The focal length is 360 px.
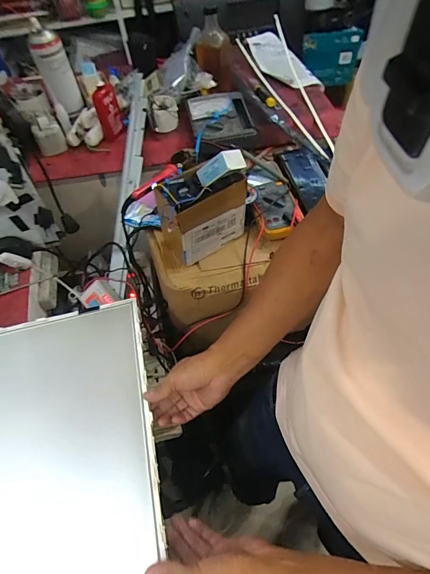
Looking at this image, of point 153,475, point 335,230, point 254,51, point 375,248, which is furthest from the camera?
point 254,51

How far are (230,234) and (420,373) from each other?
1.511 feet

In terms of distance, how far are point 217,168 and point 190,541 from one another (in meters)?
0.510

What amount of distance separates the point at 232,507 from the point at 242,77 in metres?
1.229

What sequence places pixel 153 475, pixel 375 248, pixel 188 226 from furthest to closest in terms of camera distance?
pixel 188 226, pixel 153 475, pixel 375 248

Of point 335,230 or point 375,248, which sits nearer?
point 375,248

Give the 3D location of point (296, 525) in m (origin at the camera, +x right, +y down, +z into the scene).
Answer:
(0.231, 0.674, 1.029)

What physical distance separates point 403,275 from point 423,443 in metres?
0.106

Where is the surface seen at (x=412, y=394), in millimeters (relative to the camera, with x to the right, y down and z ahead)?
(128, 70, 237)

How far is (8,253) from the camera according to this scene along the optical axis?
68.4 cm

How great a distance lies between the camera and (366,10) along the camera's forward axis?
1.680 m

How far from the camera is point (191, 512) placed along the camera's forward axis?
110.3 centimetres

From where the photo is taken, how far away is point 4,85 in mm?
785

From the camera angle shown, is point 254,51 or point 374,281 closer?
point 374,281

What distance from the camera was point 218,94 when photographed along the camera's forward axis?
2.602ft

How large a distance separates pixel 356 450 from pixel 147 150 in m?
0.685

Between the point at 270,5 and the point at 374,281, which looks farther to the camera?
the point at 270,5

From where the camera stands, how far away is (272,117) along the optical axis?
796 mm

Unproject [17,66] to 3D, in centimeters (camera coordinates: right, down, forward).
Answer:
(-91.2, -102.0, 168.4)

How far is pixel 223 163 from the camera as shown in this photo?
56.3 centimetres

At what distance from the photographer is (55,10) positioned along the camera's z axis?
4.981ft

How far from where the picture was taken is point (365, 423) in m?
0.263

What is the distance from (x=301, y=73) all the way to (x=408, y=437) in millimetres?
891
